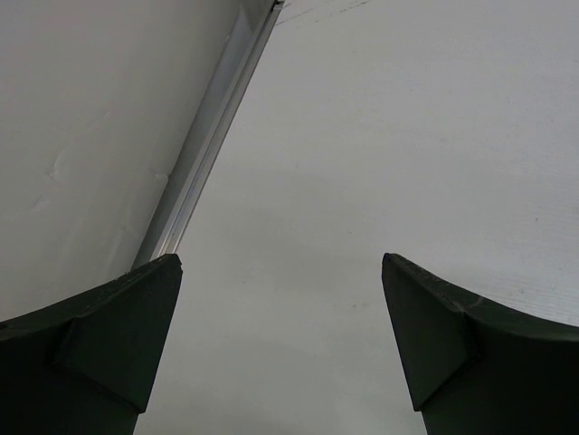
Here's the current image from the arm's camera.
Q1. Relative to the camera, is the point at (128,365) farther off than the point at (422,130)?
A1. nope

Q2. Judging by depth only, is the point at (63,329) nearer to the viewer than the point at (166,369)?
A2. yep

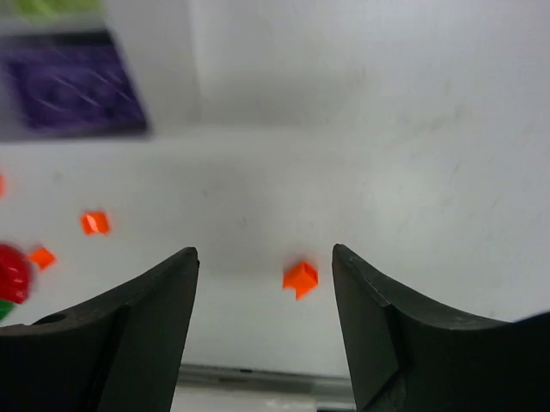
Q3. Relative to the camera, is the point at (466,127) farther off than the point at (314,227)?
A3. nope

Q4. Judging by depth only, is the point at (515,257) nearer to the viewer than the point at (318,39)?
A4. nope

